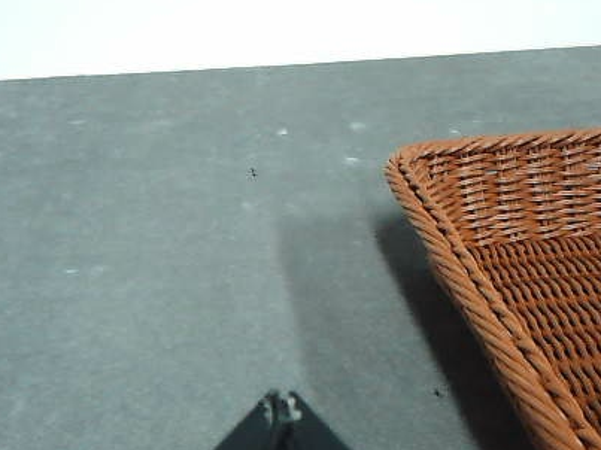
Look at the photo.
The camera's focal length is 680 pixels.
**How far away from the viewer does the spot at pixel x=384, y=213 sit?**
about 447 millimetres

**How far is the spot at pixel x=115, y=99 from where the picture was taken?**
about 665 millimetres

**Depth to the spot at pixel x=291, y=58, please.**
about 756 millimetres

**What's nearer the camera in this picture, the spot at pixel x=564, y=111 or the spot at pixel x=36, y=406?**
the spot at pixel x=36, y=406

